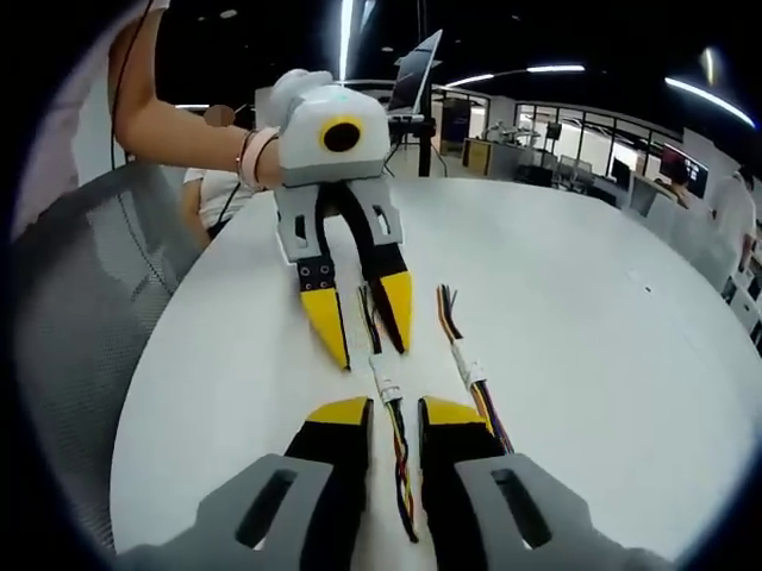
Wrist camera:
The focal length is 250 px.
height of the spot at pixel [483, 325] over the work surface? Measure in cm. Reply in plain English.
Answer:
Its height is 0.0 cm.
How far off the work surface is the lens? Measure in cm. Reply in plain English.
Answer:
The camera is at 12.9 cm.
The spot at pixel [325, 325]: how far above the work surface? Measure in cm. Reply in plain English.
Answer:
Its height is 2.5 cm.
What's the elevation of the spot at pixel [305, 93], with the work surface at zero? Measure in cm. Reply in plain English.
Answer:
It's 15.5 cm up.
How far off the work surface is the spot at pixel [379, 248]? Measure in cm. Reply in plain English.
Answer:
Its height is 5.0 cm.
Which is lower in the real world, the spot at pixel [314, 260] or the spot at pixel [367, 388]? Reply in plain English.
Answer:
The spot at pixel [367, 388] is lower.
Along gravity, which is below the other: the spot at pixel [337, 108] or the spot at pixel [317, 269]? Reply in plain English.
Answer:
The spot at pixel [317, 269] is lower.
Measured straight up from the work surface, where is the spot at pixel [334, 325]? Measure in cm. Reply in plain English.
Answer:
It's 2.5 cm up.
